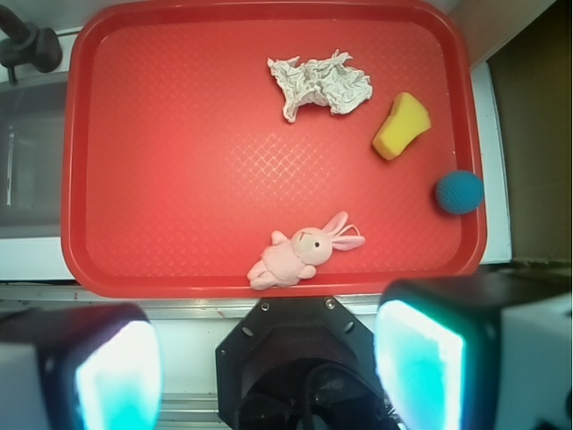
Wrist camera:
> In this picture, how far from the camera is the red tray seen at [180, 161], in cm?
The depth is 28.3 centimeters.
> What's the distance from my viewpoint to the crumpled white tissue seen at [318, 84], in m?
Estimated at 0.261 meters.
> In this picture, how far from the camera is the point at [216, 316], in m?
Maybe 0.279 meters.
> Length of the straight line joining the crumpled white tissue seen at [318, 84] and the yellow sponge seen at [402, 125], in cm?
That's roughly 8.5 centimeters.
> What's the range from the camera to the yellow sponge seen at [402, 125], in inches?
Roughly 10.4 inches.
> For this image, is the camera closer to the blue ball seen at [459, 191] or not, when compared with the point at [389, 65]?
Yes.
